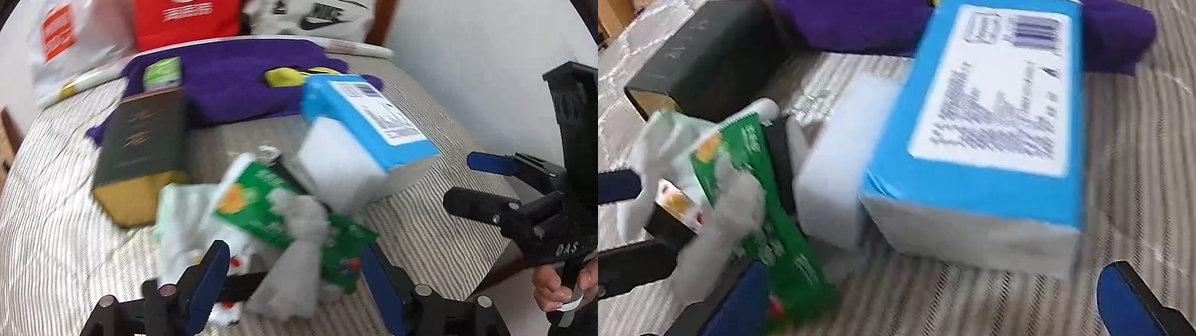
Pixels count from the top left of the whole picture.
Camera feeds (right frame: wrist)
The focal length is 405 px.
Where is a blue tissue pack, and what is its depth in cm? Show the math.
Position in the image: (990, 115)
Edges: (889, 114), (1085, 140)
Size in the image = sqrt((1085 - 889)^2 + (140 - 114)^2) = 198 px
Actual size: about 8.7 cm
Distance = focal length * actual size / size in the image = 405 * 8.7 / 198 = 17.8 cm
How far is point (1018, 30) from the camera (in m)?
0.208
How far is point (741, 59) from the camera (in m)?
0.270
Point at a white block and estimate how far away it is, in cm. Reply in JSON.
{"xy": [838, 168], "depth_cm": 17.2}
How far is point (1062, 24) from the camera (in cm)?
20.9
